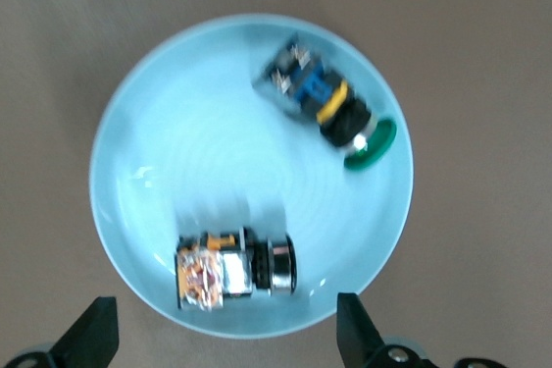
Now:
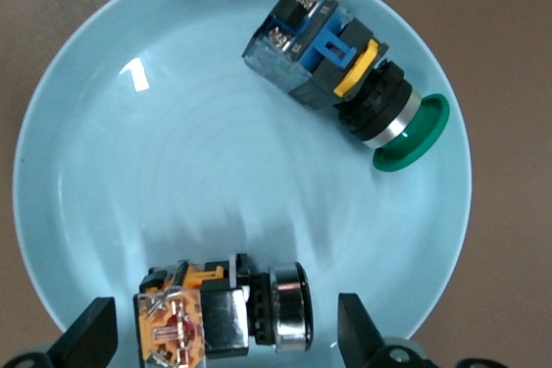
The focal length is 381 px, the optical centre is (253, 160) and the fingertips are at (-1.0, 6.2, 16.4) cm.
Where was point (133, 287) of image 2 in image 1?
[169, 248]
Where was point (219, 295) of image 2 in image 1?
[232, 256]
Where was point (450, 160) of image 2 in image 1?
[398, 164]
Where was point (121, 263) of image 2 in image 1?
[159, 232]
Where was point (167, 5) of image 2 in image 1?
[200, 48]
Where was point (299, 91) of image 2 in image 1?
[292, 113]
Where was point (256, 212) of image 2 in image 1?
[258, 197]
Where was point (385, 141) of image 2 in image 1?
[351, 154]
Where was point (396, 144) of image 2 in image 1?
[359, 154]
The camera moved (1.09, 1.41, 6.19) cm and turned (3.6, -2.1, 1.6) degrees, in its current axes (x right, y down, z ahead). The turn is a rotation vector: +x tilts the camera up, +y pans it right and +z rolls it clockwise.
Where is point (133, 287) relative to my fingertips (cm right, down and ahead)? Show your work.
Same point in image 1: (169, 248)
Lens distortion: small
Corrected for the turn = (169, 248) rotated by (-3.6, 2.1, -1.6) degrees = (185, 275)
Parallax in x = 185 - 133 = 52 px
Pixels from centre = 185 - 253 = -68 px
Depth = (focal length * move right - pixels from centre * move ahead) / parallax = (381 * 1.09 - (-68) * 6.19) / 52 = (415.29 - (-420.92)) / 52 = 836.21 / 52 = 16.1 cm
Right of the camera = (x - centre x) * depth / focal length = (133 - 253) * 16.1 / 381 = -5.1 cm
Down from the camera = (y - centre y) * depth / focal length = (287 - 160) * 16.1 / 381 = 5.4 cm
From the fingertips = (right, down, depth) - fingertips = (-5.1, 5.4, 16.1) - (-1.0, 6.2, 16.4) = (-4.1, -0.8, -0.3) cm
Between the fingers? maybe
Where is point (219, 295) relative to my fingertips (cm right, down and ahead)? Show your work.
Same point in image 1: (232, 256)
Lens distortion: small
Corrected for the turn = (232, 256) rotated by (-3.6, 2.1, -1.6) degrees = (249, 282)
Parallax in x = 249 - 219 = 30 px
Pixels from centre = 249 - 253 = -4 px
Depth = (focal length * move right - pixels from centre * move ahead) / parallax = (381 * 1.09 - (-4) * 6.19) / 30 = (415.29 - (-24.76)) / 30 = 440.05 / 30 = 14.7 cm
Right of the camera = (x - centre x) * depth / focal length = (219 - 253) * 14.7 / 381 = -1.3 cm
Down from the camera = (y - centre y) * depth / focal length = (295 - 160) * 14.7 / 381 = 5.2 cm
From the fingertips = (right, down, depth) - fingertips = (-1.3, 5.2, 14.7) - (-1.0, 6.2, 16.4) = (-0.3, -1.0, -1.7) cm
Between the fingers? maybe
